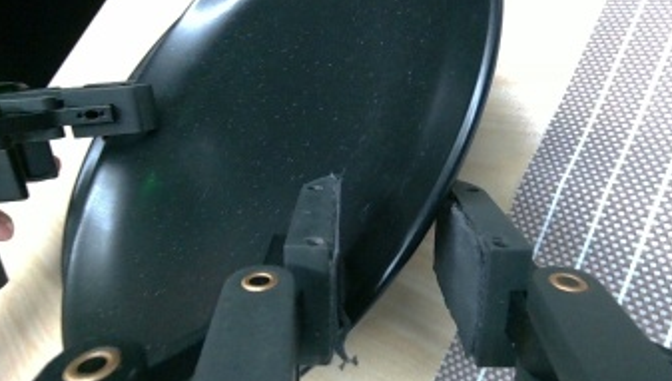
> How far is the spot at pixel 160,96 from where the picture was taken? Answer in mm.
About 234 millimetres.
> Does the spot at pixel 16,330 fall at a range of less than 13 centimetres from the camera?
No.
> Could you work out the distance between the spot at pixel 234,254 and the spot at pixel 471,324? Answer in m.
Around 0.111 metres.
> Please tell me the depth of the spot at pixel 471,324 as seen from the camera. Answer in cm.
The camera is 7.7 centimetres from the spot at pixel 471,324.
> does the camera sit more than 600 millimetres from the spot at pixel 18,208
No.
